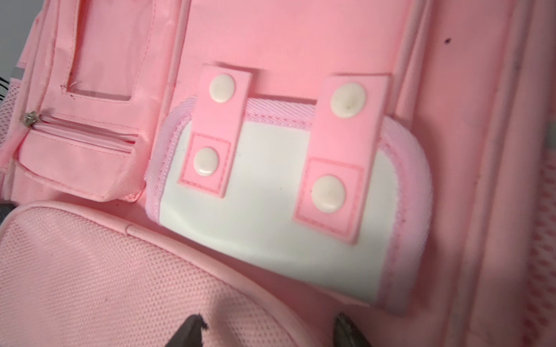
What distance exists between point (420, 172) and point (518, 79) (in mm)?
39

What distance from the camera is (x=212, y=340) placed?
0.294 ft

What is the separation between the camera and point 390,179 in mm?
81

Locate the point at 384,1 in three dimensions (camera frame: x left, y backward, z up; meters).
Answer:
(-0.040, -0.090, 0.061)

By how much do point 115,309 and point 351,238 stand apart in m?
0.11

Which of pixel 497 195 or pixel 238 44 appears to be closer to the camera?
pixel 497 195

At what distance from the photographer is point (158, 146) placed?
11.9 centimetres

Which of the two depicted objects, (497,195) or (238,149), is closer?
(497,195)

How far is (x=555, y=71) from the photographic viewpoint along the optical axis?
0.241 feet

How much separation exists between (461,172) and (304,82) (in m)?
0.06

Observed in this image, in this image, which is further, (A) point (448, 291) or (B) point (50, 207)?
(B) point (50, 207)

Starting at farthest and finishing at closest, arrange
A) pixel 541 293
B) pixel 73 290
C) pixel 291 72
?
1. pixel 73 290
2. pixel 291 72
3. pixel 541 293

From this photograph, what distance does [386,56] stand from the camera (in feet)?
0.28

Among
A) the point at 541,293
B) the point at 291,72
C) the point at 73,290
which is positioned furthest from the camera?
the point at 73,290

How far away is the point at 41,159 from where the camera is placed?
0.514 ft

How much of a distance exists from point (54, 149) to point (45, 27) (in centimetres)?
10.1

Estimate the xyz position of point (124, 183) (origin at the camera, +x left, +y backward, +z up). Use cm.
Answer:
(8.5, -13.0, -0.5)

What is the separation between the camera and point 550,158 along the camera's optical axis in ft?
0.24

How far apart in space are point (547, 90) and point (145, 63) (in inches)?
6.89

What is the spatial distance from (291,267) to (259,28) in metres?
0.10

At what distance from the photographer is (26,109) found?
0.569ft

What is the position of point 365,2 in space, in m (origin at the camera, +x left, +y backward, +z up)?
(-0.034, -0.093, 0.062)

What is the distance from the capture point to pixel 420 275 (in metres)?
0.08
